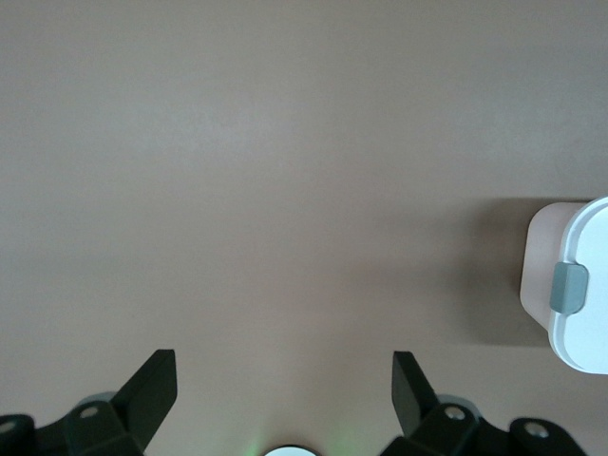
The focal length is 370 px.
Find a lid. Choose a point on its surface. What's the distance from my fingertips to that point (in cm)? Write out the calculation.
Where the fingertips would meet: at (283, 371), depth: about 16.4 cm
Lid: at (579, 292), depth: about 45.6 cm
Forward = object depth - fingertip depth = 45.6 - 16.4 = 29.2 cm
Right of the fingertips: about 35.1 cm
Down from the fingertips: about 1.3 cm
Straight-line distance = sqrt(forward^2 + right^2 + down^2) = sqrt(29.2^2 + 35.1^2 + 1.3^2) = 45.7 cm
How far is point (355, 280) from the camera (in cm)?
63.4
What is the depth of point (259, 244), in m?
0.631
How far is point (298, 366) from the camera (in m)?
0.668
